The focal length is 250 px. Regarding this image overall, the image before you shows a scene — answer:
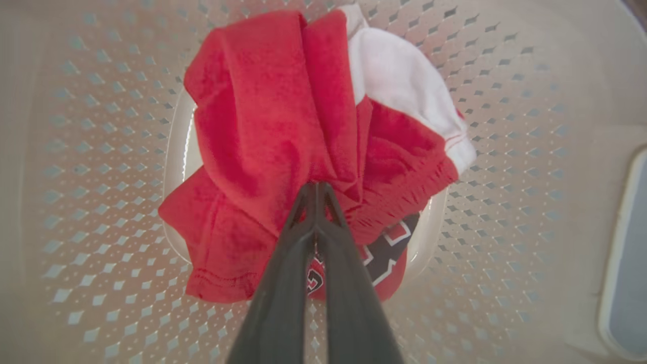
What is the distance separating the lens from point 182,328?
164 millimetres

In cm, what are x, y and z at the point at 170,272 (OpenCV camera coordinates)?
(-11.8, 7.6, 19.0)

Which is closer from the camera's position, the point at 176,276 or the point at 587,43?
the point at 587,43

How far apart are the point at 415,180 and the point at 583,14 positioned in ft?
0.35

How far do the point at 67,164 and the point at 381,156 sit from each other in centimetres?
17.9

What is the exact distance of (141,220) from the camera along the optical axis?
0.613ft

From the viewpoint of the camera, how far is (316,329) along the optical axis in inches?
6.67

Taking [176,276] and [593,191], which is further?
[176,276]

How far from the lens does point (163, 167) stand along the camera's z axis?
0.661 ft

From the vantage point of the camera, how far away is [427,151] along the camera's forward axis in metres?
0.14

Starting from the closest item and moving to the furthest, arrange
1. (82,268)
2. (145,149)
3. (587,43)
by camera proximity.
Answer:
1. (587,43)
2. (82,268)
3. (145,149)

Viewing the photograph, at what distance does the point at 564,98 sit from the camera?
0.436ft

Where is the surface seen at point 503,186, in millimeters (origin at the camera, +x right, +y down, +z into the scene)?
(133, 9, 179)

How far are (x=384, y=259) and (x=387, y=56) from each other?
0.411 ft

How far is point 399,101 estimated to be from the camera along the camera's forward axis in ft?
0.48

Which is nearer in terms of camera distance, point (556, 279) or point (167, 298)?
point (556, 279)

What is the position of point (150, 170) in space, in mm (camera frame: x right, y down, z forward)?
(-134, -3, 191)

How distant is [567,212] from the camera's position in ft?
0.45

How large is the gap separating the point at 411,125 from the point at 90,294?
0.22 metres

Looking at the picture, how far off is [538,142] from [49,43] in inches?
10.61

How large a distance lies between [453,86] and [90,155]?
0.24 metres

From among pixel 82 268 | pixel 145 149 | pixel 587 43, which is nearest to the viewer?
pixel 587 43

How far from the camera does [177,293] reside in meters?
0.18
